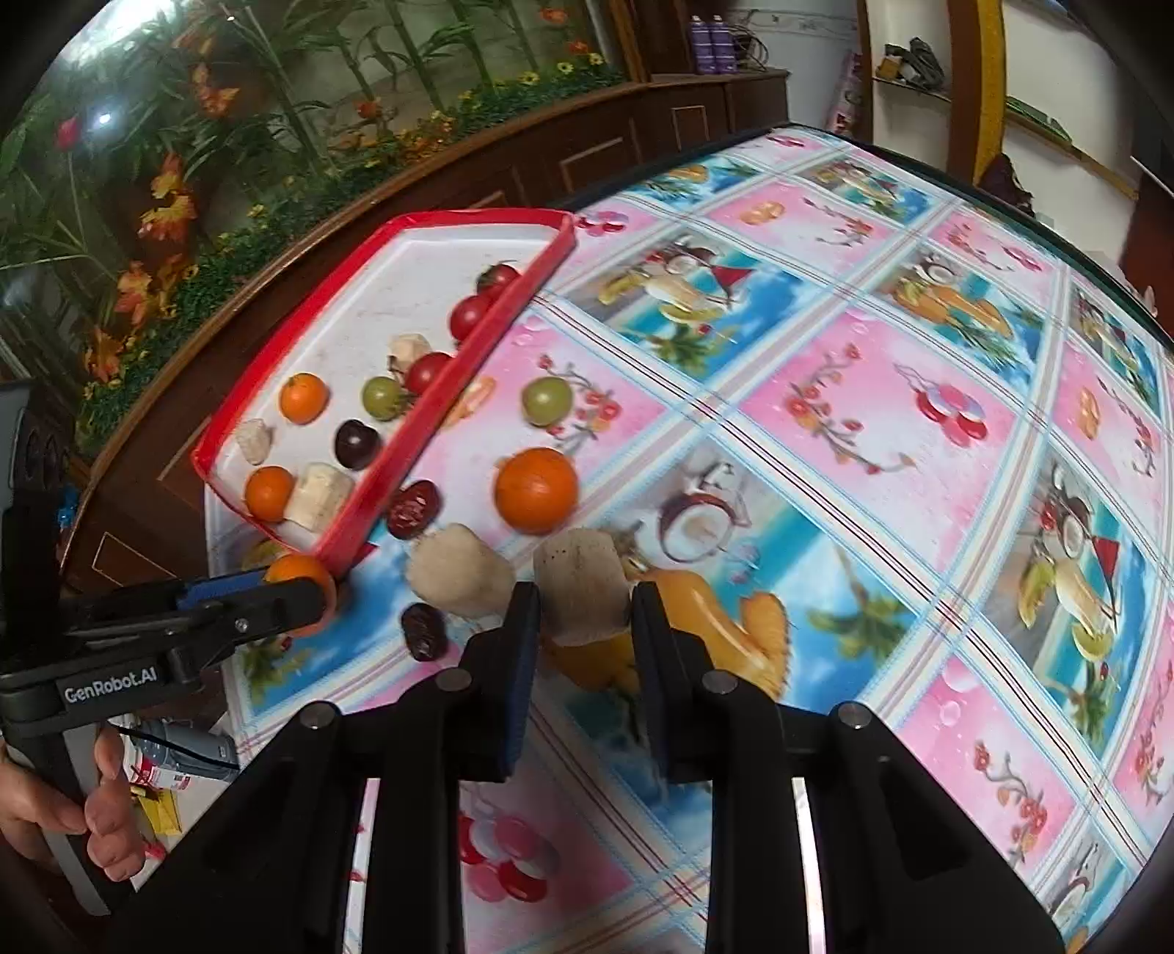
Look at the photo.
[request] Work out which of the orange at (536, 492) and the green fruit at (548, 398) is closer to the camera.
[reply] The orange
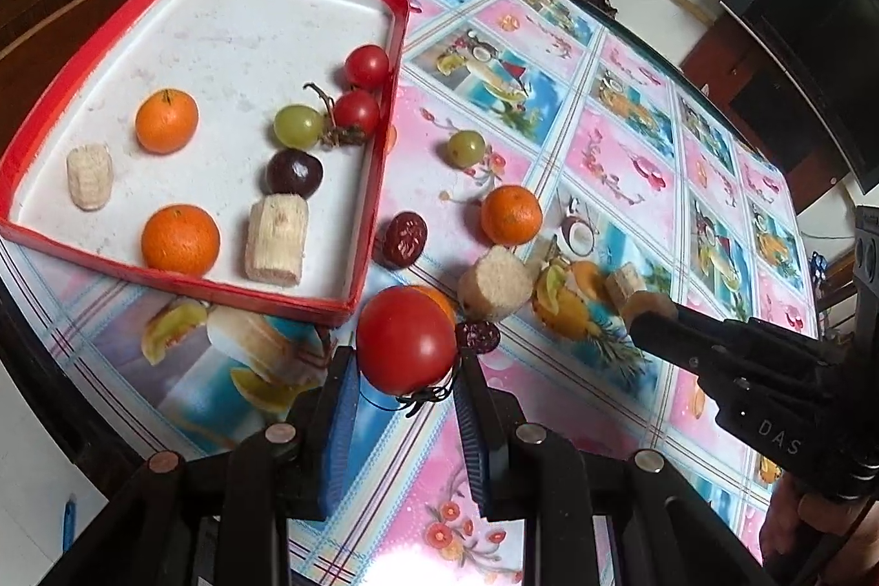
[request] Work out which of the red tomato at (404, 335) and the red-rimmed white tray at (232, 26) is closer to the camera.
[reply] The red tomato
